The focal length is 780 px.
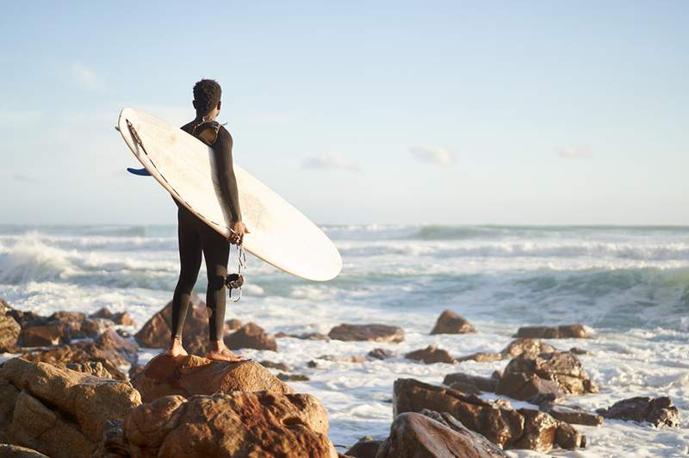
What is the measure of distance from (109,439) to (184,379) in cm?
125

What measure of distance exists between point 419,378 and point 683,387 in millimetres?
3204

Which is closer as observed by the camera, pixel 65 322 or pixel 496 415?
pixel 496 415

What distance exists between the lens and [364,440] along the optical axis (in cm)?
545

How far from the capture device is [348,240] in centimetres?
4212

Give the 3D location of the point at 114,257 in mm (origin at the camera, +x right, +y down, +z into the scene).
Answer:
(-8937, 1119, 30125)

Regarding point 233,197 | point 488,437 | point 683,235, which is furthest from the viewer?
point 683,235

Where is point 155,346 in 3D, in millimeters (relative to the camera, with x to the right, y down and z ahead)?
(-2721, 1692, 11180)

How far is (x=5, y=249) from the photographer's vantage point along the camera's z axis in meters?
29.4

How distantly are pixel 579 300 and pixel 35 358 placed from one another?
15.3m

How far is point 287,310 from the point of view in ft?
57.9

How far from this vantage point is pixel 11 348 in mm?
9273

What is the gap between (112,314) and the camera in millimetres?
14617

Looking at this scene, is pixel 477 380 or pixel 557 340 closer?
pixel 477 380

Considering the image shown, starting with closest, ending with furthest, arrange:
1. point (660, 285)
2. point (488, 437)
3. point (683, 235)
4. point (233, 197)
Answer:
point (233, 197)
point (488, 437)
point (660, 285)
point (683, 235)

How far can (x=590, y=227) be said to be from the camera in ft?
149

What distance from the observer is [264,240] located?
498 centimetres

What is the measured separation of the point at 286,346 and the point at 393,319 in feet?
19.2

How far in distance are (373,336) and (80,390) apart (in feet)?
30.4

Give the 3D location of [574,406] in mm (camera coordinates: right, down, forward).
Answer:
(2390, 1845, 8055)

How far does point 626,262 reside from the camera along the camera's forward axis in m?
26.8

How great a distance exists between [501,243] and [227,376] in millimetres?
31797

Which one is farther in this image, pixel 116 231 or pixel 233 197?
pixel 116 231
